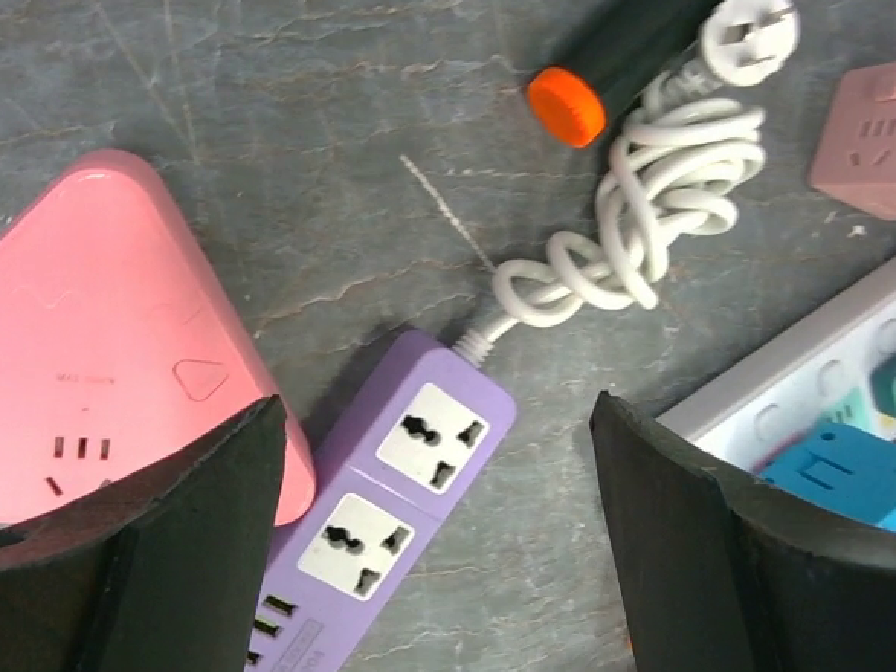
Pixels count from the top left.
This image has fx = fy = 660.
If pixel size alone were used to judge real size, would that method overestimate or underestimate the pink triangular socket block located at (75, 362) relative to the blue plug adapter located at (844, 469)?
overestimate
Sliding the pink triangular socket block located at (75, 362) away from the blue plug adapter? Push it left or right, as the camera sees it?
left
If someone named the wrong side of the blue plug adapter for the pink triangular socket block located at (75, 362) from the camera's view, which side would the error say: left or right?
right
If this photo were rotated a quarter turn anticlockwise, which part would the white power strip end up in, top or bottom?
top
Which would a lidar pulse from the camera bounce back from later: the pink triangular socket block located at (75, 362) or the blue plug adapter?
the blue plug adapter
